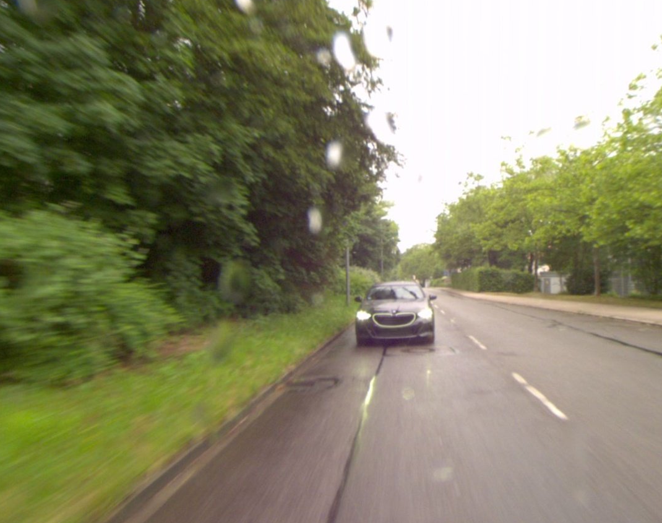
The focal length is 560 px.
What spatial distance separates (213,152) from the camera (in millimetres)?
10536

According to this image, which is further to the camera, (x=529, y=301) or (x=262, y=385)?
(x=529, y=301)

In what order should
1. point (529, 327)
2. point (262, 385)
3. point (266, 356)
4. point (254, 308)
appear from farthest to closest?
1. point (529, 327)
2. point (254, 308)
3. point (266, 356)
4. point (262, 385)

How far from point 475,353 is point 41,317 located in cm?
823

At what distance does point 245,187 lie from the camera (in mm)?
12260

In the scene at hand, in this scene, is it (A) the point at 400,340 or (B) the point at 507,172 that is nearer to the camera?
(A) the point at 400,340

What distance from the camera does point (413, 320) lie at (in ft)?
41.6

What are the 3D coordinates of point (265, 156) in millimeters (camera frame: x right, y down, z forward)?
(-1286, -2202, 12321)

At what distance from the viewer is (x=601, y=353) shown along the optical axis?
1143cm

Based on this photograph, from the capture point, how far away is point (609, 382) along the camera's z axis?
8179 millimetres

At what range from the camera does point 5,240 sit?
7248mm

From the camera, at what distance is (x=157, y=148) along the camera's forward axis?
10.3 metres

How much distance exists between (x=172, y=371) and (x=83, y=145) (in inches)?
188

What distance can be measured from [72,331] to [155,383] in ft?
5.01

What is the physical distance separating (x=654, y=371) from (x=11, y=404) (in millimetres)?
9299

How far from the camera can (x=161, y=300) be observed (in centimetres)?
1136

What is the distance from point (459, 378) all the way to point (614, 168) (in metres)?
23.0

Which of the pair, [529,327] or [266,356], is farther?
[529,327]

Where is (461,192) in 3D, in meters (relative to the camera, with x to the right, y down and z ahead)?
(16.02, -8.15, 66.35)

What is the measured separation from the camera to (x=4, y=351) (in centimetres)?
591

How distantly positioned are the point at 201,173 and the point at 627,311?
20.6 m

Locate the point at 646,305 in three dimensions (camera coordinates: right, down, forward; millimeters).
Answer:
(14855, 2032, 24591)

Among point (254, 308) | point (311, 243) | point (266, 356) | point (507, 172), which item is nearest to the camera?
point (266, 356)
